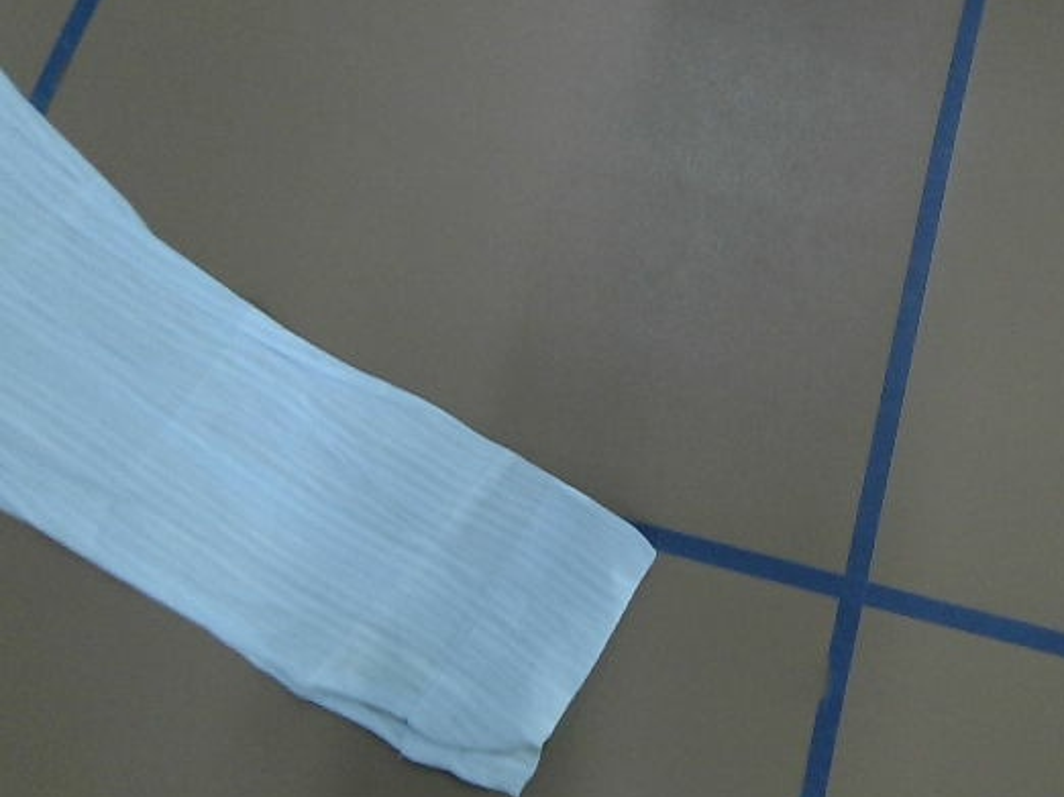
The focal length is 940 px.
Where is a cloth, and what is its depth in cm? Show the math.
Position in the image: (429, 586)
Edge pixels: (147, 593), (320, 351)
Span in the image = √((320 − 147)² + (593 − 351)²) = 297 px
Real span ≈ 11.8 cm
Distance = focal length × real span ÷ span in the image = 940 × 11.8 ÷ 297 = 37.3 cm
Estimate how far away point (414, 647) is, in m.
0.38
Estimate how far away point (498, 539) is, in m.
0.39
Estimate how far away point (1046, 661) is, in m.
0.40
